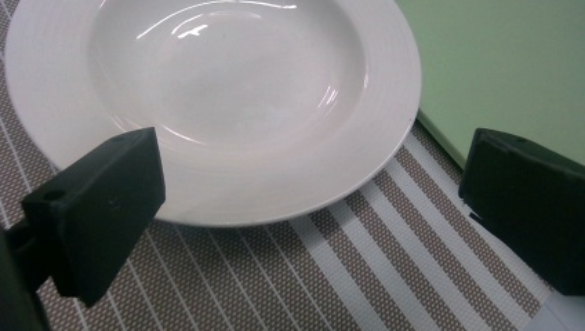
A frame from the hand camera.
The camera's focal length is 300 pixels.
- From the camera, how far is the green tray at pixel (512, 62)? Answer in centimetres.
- It's about 23 centimetres away.
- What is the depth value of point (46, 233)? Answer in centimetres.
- 5 centimetres from the camera.
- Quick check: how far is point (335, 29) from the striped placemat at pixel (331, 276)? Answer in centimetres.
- Looks like 15 centimetres.
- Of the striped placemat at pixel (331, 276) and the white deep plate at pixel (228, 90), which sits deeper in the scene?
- The white deep plate is deeper.
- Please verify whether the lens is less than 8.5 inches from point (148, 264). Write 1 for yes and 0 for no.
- 1
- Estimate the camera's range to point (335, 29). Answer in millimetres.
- Maybe 197 millimetres.
